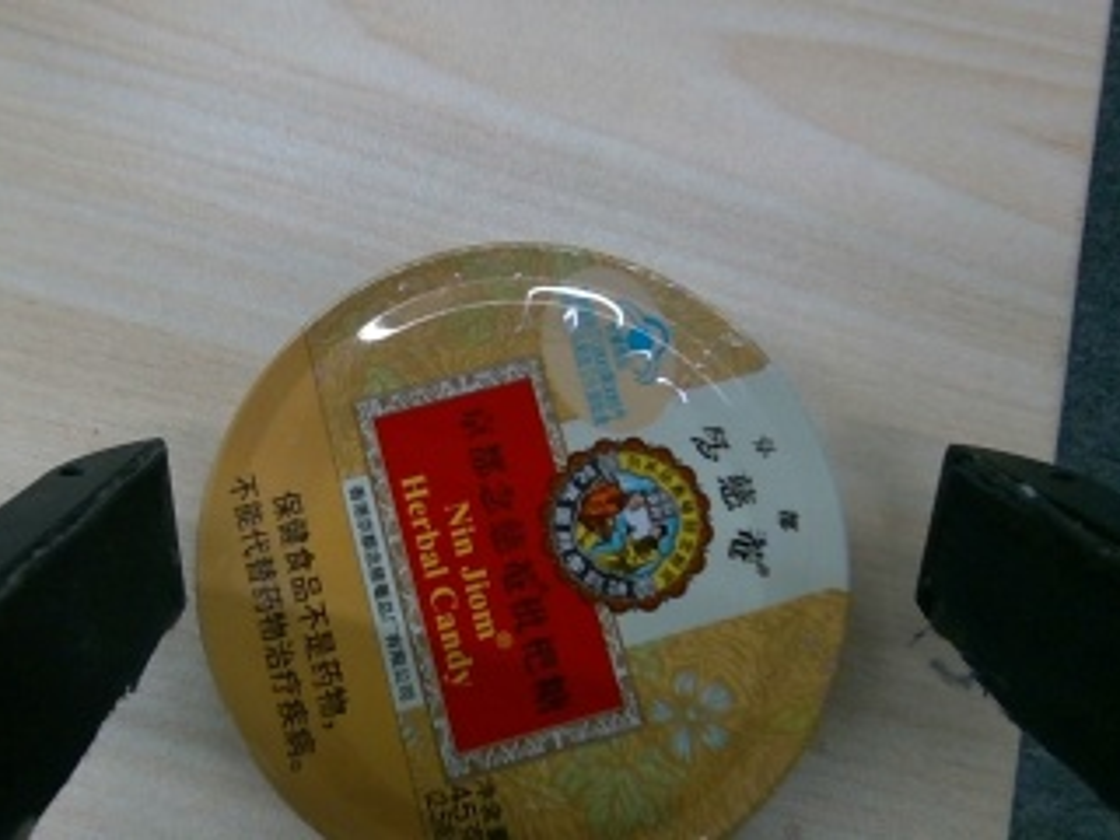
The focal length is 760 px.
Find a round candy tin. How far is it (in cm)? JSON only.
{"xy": [523, 568], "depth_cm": 8.1}
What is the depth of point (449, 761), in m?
0.078
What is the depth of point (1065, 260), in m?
0.113
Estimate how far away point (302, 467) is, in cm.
8.3
